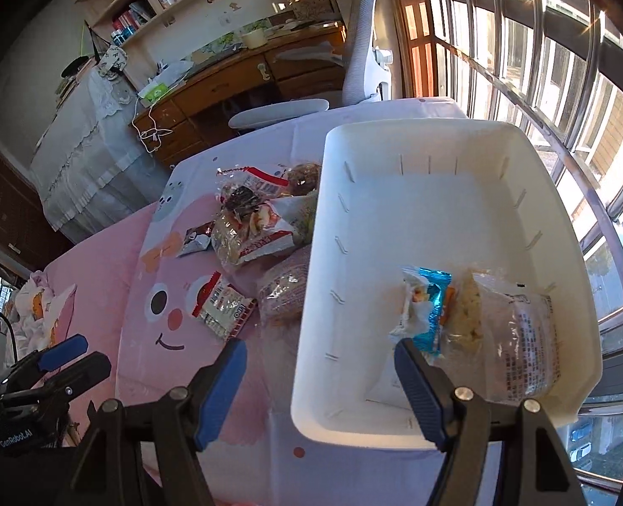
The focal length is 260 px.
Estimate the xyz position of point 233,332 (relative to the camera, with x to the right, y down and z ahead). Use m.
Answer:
(-0.090, 0.090, 0.277)

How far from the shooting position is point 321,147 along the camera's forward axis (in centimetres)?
40.8

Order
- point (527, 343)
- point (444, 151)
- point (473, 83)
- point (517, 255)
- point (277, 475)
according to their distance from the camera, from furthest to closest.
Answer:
point (473, 83) → point (444, 151) → point (517, 255) → point (277, 475) → point (527, 343)

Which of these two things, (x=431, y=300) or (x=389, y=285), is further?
(x=389, y=285)

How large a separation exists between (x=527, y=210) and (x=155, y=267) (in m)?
0.575

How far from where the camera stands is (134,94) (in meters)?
1.050

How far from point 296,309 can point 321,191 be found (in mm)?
116

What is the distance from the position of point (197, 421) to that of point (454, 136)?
34.4 centimetres

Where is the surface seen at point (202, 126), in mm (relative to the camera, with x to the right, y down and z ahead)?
(-591, -693, 1180)

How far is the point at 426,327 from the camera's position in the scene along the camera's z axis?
187mm

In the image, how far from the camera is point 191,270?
36.6 centimetres

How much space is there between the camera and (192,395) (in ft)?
0.227

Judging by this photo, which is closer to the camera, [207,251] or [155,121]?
[207,251]

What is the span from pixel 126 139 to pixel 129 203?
0.482m

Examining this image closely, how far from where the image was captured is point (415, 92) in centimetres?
70.6

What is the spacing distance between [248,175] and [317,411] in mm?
318

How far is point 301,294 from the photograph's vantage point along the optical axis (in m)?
0.243

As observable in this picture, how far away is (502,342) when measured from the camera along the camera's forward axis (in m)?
0.147

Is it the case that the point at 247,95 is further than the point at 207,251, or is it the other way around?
the point at 247,95

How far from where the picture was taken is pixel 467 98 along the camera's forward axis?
482mm

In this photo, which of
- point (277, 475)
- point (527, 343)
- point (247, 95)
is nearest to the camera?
point (527, 343)

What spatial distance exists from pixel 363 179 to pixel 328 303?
0.191 m

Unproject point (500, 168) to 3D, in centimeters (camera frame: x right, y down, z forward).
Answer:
(25.1, -12.0, 26.3)
